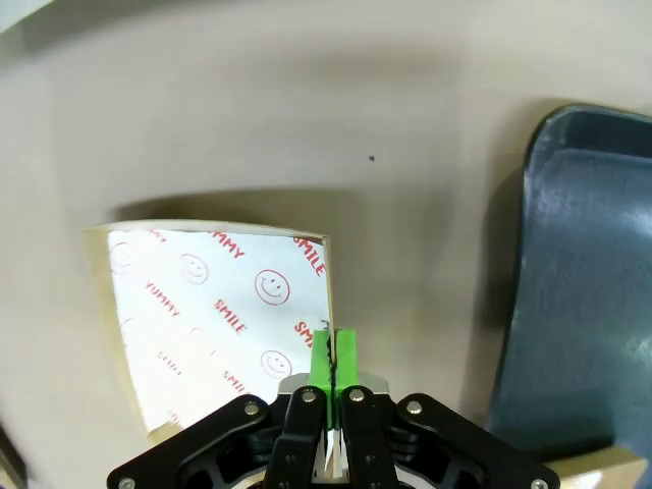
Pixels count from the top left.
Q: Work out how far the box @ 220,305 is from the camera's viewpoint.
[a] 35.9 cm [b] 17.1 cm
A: [b]
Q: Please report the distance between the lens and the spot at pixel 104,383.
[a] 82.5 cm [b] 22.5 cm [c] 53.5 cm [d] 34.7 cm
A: [b]
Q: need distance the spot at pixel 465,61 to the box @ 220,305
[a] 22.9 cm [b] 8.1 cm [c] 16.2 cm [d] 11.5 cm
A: [c]
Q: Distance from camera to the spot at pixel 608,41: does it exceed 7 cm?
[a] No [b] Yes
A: [b]
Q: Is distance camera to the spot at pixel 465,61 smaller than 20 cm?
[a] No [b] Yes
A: [b]
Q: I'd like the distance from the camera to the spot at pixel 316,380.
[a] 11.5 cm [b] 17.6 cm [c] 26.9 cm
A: [a]
